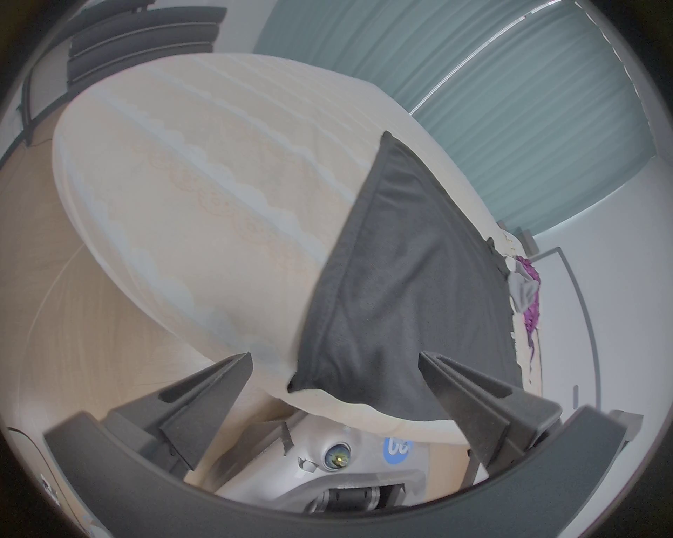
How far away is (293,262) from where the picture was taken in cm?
11.4

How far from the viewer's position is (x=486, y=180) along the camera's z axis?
1223 mm

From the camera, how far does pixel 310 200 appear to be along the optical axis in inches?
5.47

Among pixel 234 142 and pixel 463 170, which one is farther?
pixel 463 170

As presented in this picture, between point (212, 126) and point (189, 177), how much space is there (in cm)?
6.6

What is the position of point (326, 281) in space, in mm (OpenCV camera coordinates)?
(-7, 8, 122)

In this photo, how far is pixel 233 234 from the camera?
0.324 ft

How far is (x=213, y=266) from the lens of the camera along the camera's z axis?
0.290 feet

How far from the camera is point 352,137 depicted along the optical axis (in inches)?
9.11

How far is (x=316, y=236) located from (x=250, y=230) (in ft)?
0.153

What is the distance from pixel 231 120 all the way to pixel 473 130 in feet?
5.749

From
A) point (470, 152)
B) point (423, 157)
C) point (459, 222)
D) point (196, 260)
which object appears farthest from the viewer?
point (470, 152)

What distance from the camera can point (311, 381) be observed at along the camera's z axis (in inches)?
4.05

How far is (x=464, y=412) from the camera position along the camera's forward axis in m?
0.051

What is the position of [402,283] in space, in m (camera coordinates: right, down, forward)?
(0.059, 0.013, 0.157)

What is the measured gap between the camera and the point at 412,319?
14.7 centimetres

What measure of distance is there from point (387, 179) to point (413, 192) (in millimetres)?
60

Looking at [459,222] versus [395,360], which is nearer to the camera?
[395,360]

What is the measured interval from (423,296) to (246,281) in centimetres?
15.5

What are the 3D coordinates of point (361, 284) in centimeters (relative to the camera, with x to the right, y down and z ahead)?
(1.9, 1.2, 13.4)

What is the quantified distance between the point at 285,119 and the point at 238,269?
18.4 cm

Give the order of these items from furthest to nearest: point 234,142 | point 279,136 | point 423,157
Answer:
point 423,157, point 279,136, point 234,142

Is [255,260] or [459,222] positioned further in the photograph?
[459,222]
